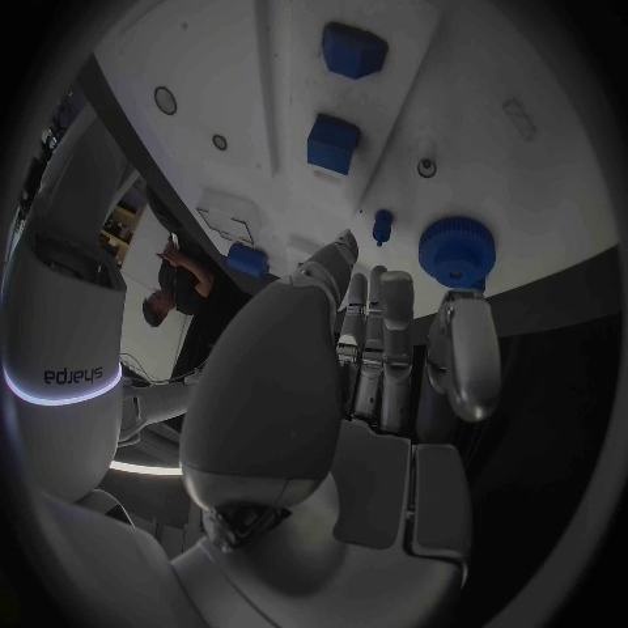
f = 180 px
Is the blue gear at (458,250) nearer than 41 mm to the camera or not? Answer yes or no.
no
Depth-wise, which is further back, the surface at (232,295) or the surface at (391,245)?
surface at (232,295)
How far away does the surface at (173,278) sit from the point where this was shot? (in mm) Roughly is fine. Just the number.
1089
From where this photo was taken, how far away is the surface at (178,281)? (in mm) Roughly is fine. Just the number.
1106
